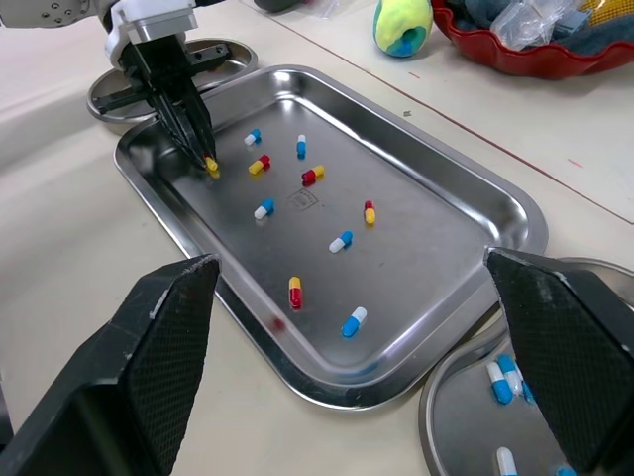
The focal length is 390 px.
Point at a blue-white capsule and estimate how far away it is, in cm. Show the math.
Location: (353, 322)
Opposite edges: (342, 335), (365, 309)
Size in pixels = sqrt((365 - 342)^2 + (335 - 309)^2) = 35 px
Physical size: about 2.2 cm
Distance from the camera = focal length * physical size / size in pixels = 390 * 2.2 / 35 = 24.5 cm
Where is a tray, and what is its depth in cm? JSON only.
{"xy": [412, 270], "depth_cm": 26.4}
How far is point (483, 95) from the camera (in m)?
0.390
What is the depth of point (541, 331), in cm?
7.8
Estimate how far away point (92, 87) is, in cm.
39.2
